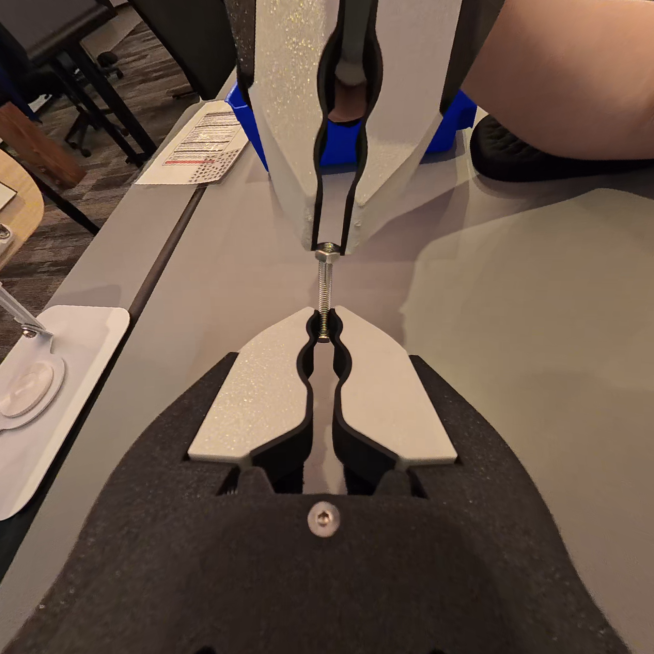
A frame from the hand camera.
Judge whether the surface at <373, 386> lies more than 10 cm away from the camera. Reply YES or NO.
NO.
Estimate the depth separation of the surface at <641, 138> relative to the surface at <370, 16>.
14.0 cm.
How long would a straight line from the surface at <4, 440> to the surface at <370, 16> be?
46.1 cm.
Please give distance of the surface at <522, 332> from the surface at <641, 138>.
18.7 cm.
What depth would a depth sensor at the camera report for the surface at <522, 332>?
22.8 cm.
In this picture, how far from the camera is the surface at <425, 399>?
7.9 cm.
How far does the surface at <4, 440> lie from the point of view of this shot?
28.9 cm.
